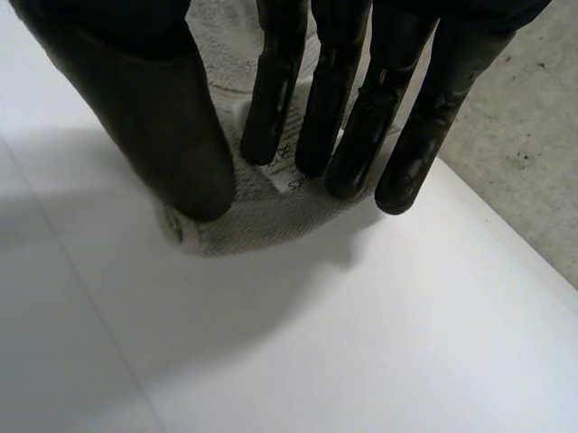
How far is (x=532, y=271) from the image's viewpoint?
0.40 meters

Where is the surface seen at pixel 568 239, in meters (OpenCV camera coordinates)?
(0.374, 0.034, 0.466)

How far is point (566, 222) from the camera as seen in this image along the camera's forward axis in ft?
1.52

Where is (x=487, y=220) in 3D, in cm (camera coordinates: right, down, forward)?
(25.3, 0.9, 44.4)

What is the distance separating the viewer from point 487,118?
1.636ft

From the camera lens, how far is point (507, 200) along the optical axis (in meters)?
0.50

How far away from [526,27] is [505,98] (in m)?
0.09

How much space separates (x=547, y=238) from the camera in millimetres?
479

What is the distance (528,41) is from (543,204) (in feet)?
0.71

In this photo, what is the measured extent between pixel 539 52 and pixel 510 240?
247 mm

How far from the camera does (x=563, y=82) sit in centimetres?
44.7

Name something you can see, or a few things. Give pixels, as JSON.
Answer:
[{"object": "towel", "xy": [262, 222]}]

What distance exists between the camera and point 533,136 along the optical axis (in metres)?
0.47

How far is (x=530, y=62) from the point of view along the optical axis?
1.516 ft

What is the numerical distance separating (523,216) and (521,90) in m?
0.17
